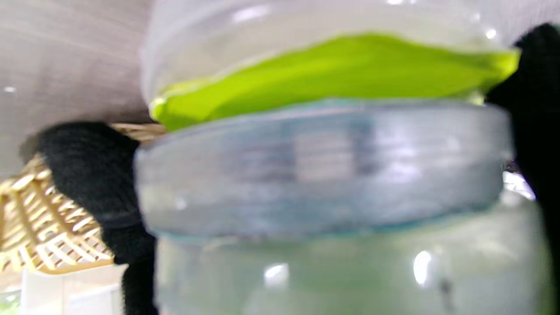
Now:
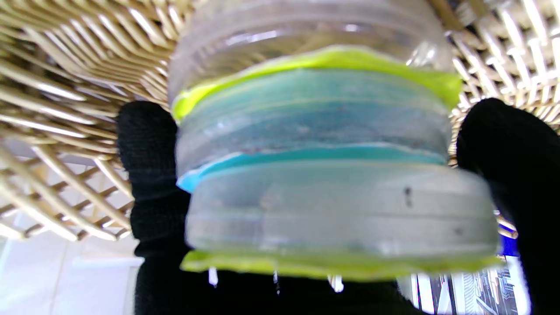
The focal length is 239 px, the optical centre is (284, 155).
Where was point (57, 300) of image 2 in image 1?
out of view
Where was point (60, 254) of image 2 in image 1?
[59, 293]
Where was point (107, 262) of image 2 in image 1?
[93, 291]
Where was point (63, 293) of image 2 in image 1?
out of view
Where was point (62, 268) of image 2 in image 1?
[63, 302]
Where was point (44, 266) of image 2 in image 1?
[50, 303]
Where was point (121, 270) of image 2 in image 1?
[104, 294]
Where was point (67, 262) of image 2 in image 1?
[65, 297]
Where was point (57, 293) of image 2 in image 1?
out of view
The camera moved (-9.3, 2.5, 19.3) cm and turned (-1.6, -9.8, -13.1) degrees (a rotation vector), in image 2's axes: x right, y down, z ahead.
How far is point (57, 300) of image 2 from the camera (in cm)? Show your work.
Match in image 1: out of view, so can't triangulate
Estimated depth ~ 25.3 cm
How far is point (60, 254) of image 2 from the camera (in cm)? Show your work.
Match in image 1: (59, 293)
Lens distortion: too large to triangulate
Estimated depth ~ 26.5 cm
